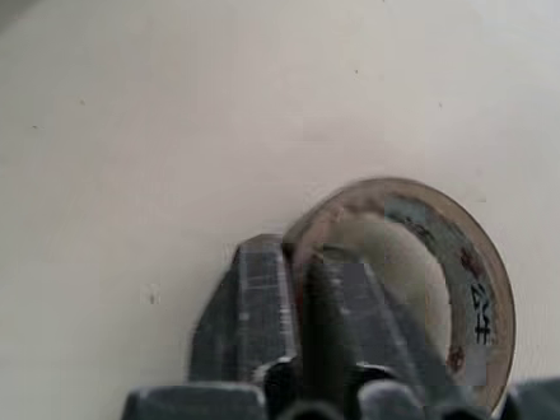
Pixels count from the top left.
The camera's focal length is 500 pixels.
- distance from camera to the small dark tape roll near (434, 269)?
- Approximately 13 centimetres.
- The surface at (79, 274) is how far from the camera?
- Depth: 10 centimetres.
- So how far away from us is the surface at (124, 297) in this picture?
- It's about 10 centimetres away.
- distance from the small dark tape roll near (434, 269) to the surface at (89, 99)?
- 9 centimetres or so.
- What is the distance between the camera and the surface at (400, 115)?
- It's roughly 13 centimetres from the lens.
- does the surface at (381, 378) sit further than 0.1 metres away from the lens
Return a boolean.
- false
